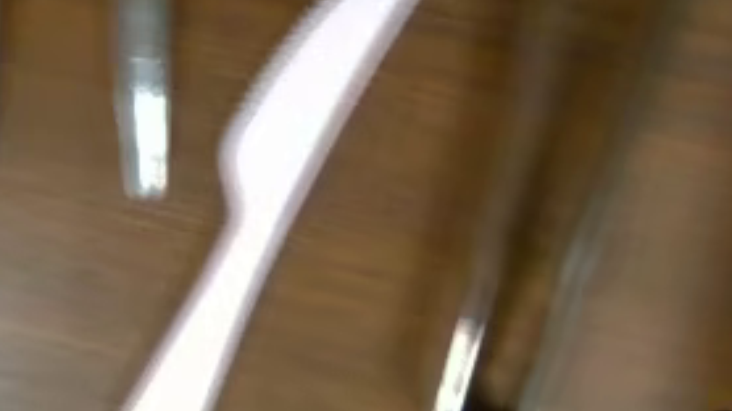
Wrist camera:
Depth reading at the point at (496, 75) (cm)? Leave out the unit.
21.9

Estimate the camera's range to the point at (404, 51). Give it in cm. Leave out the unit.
21.9

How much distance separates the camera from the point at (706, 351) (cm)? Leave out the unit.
23.4

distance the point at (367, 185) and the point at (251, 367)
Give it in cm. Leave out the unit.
6.1

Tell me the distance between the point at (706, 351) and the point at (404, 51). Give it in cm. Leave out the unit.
11.2

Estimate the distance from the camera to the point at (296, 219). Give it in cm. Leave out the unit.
23.0

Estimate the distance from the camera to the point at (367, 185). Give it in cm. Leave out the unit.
22.7

